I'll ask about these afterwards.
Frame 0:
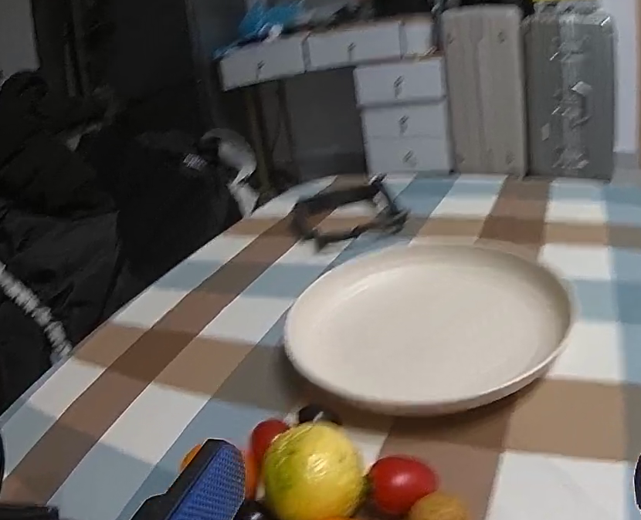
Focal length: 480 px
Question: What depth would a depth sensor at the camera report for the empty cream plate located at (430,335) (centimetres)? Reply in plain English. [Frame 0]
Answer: Maybe 31.7 cm.

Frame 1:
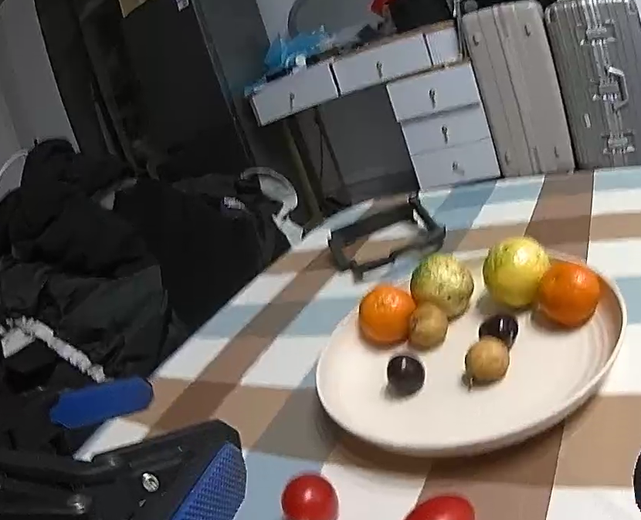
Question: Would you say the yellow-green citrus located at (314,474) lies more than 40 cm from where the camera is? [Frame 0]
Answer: no

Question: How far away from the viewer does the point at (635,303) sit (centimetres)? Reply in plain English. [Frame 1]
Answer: It's about 26.7 cm away.

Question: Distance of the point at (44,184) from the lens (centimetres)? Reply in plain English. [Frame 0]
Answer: It's 69.9 cm away.

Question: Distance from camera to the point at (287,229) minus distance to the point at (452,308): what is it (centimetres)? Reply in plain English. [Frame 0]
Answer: It's 23.6 cm farther away.

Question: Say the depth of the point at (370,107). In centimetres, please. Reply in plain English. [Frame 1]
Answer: Somewhere near 236.6 cm.

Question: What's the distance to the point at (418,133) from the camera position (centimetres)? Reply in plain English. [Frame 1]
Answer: Depth: 184.6 cm.

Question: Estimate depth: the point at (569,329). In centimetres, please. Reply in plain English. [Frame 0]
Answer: It's about 25.2 cm away.

